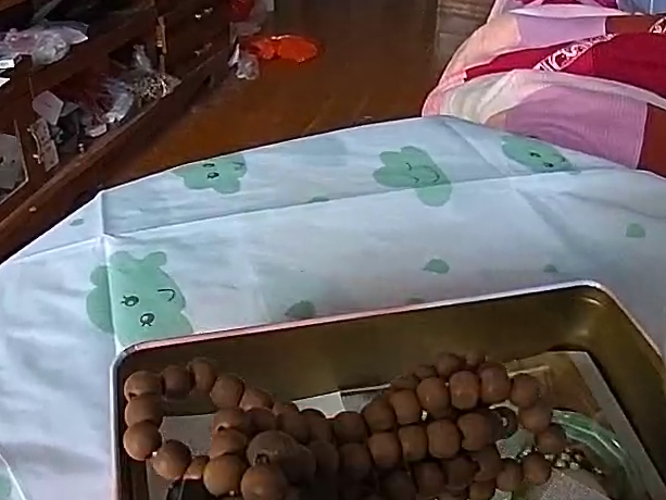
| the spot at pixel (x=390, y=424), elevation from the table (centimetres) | 9.6 |
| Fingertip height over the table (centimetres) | 8.5 |
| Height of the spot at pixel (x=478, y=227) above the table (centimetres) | 0.0 |
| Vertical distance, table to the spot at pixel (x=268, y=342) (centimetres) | 3.2 |
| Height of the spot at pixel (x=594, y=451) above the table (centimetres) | 1.5 |
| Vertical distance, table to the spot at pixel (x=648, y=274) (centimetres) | 0.0 |
